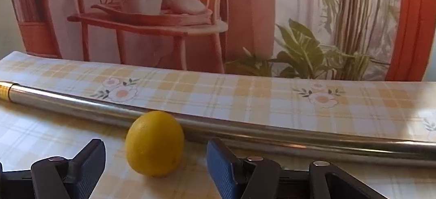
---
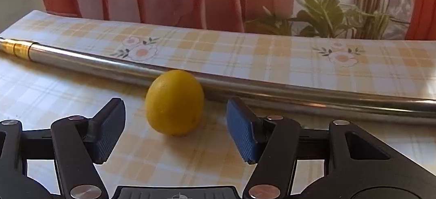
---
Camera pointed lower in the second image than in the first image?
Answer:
yes
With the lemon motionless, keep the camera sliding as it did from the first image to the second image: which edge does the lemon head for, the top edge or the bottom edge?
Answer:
the top edge
